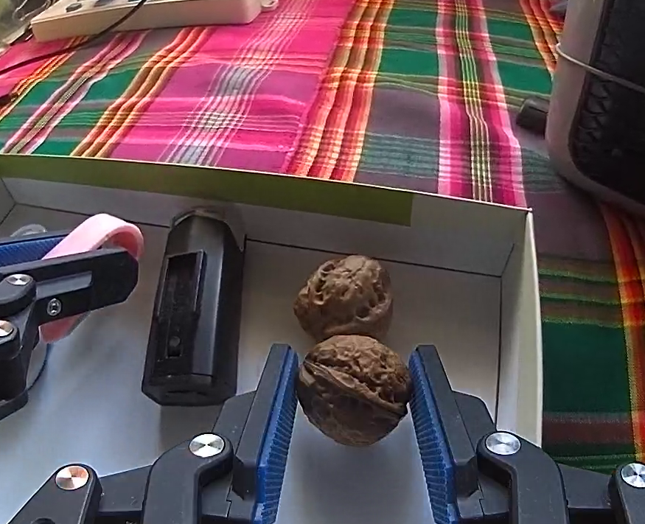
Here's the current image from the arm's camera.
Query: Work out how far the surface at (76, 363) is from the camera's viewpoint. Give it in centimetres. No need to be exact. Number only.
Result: 14
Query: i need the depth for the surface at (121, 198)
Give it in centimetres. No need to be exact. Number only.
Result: 17
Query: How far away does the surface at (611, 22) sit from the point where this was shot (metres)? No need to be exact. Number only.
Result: 0.12
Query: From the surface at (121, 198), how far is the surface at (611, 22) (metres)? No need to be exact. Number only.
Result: 0.20
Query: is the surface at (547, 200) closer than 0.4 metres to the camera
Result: yes
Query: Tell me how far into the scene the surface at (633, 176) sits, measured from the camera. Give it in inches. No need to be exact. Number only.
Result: 6
